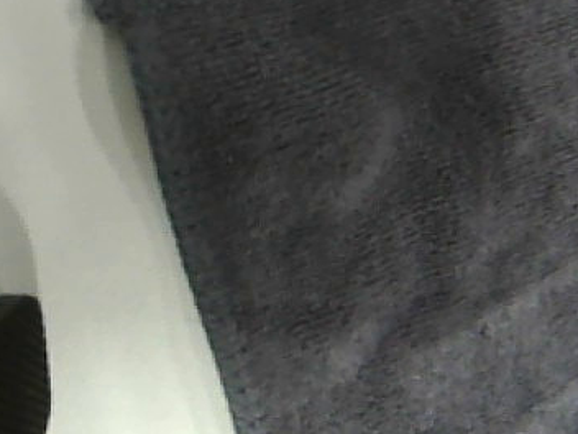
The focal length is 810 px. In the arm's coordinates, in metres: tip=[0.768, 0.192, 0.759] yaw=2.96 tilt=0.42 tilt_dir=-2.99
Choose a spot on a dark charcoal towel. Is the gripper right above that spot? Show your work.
Dark charcoal towel: at (460, 117)
Spot straight below the gripper: (259, 274)
Error right in the picture: about 0.043 m
Error up in the picture: about 0.026 m
Picture right, in the arm's axes = (cos(yaw), sin(yaw)) = (cos(2.96), sin(2.96)) = (-0.984, 0.181)
Picture up, in the arm's axes = (-sin(yaw), cos(yaw)) = (-0.181, -0.984)
Move = error right * picture right + error up * picture up = 0.043 * (-0.984, 0.181) + 0.026 * (-0.181, -0.984) = (-0.047, -0.018) m
New position = tip + move = (0.768, 0.192) + (-0.047, -0.018) = (0.721, 0.174) m
Length of the move = sqrt((-0.047)^2 + (-0.018)^2) = 0.050 m
Lined up (within 0.02 m)? 0.050 >= 0.02, so no
